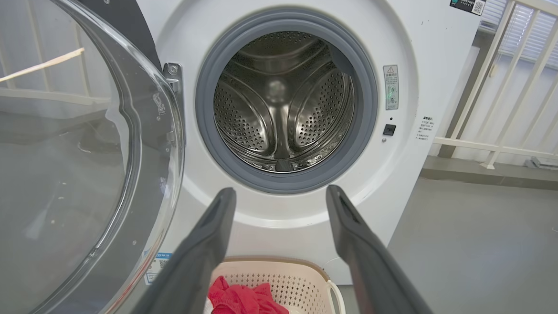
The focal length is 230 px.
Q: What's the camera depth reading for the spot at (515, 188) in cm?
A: Estimated at 128.1 cm.
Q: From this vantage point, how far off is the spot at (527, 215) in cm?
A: Roughly 106.7 cm from the viewpoint.
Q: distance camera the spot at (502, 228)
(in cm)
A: The camera is 95.7 cm from the spot at (502, 228).
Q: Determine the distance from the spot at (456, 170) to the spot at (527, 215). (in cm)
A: 37.0 cm or so.
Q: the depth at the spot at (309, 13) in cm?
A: I'd say 35.1 cm.
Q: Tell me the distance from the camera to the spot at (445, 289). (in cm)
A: Its depth is about 66.6 cm.
